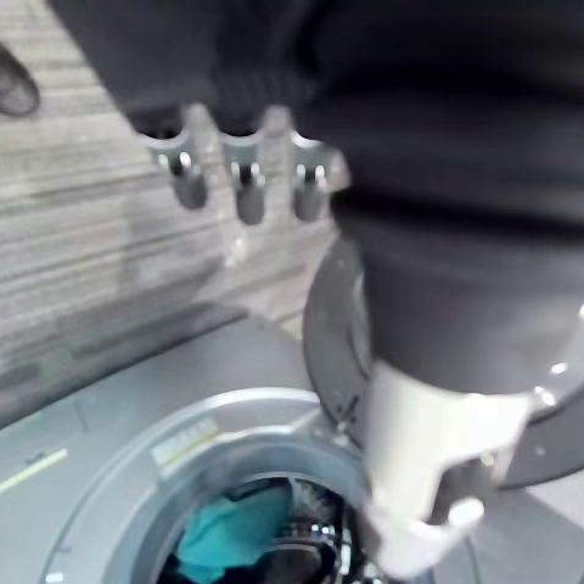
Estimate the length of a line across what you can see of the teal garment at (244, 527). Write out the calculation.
True size ≈ 16.0 cm
Edge pixels: (177, 557), (290, 507)
Apparent size = √((290 - 177)² + (557 - 507)²) = 124 px
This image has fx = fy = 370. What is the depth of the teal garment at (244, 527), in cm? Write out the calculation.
Depth = focal length · true size / apparent size = 370 · 16.0 / 124 = 47.7 cm
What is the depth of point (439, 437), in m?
0.066
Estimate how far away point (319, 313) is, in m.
0.577
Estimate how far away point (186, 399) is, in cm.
58.4
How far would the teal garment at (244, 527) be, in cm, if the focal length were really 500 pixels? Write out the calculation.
Depth = focal length · true size / apparent size = 500 · 16.0 / 124 = 64.5 cm
